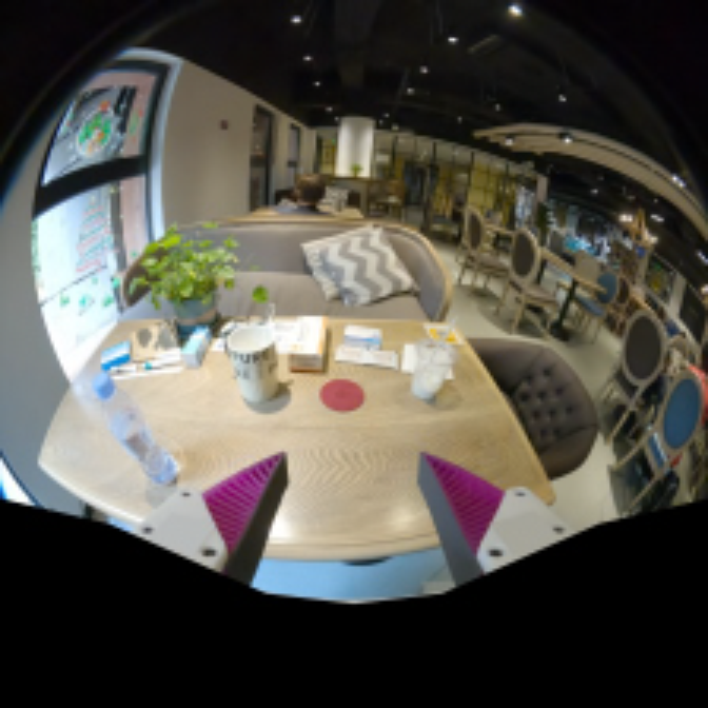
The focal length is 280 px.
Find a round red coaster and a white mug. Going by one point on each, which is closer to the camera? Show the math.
Round red coaster: at (339, 393), depth ≈ 55.9 cm
White mug: at (251, 349), depth ≈ 47.3 cm
Comparison: 47.3 < 55.9
Closer: white mug
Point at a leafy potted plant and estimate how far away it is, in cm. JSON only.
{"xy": [188, 273], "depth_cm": 54.4}
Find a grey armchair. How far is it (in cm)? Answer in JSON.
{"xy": [557, 415], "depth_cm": 72.3}
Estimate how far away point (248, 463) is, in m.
0.405
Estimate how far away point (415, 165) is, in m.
4.875
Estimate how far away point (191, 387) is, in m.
0.519
